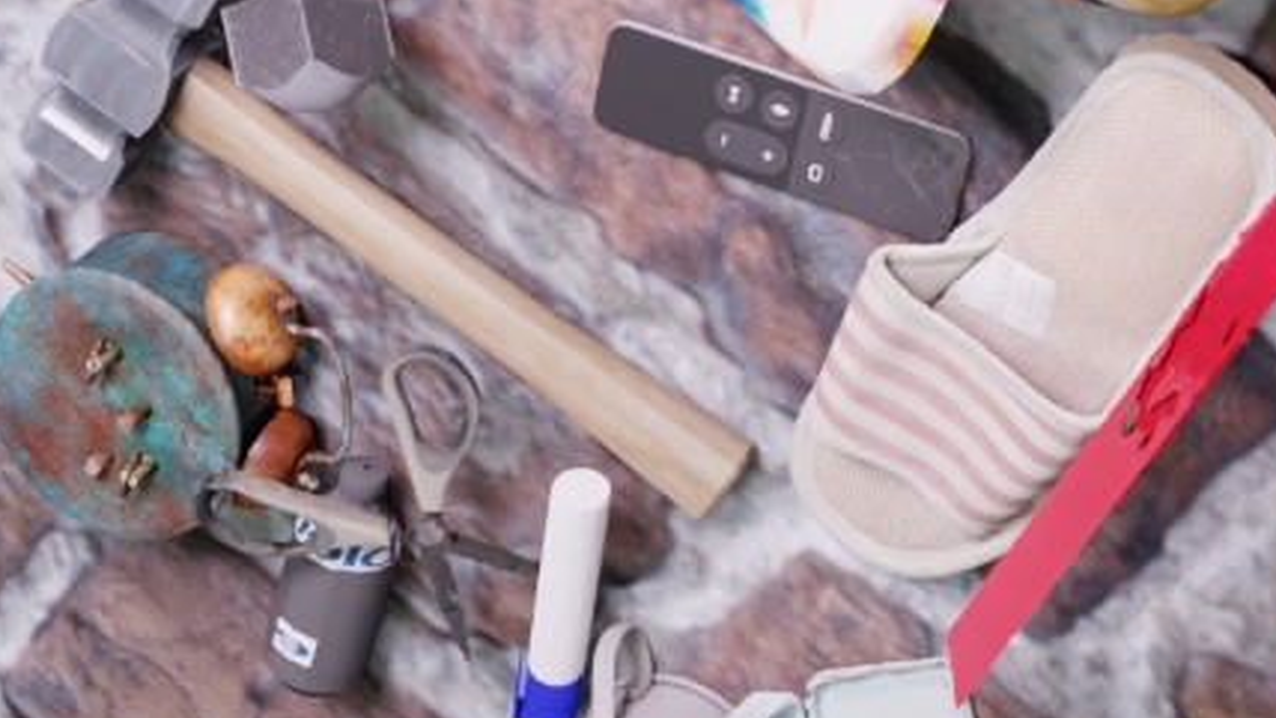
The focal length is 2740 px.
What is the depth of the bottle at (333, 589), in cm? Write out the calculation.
Edge pixels: (372, 455), (305, 695)
Actual size across the line of sight: about 10.5 cm
Size in pixels = sqrt((372 - 305)^2 + (695 - 455)^2) = 249 px
Depth = focal length * actual size / size in pixels = 2740 * 10.5 / 249 = 115.5 cm
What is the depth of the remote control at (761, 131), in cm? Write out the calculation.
Edge pixels: (601, 70), (963, 196)
Actual size across the line of sight: about 14.5 cm
Size in pixels = sqrt((963 - 601)^2 + (196 - 70)^2) = 383 px
Depth = focal length * actual size / size in pixels = 2740 * 14.5 / 383 = 103.7 cm
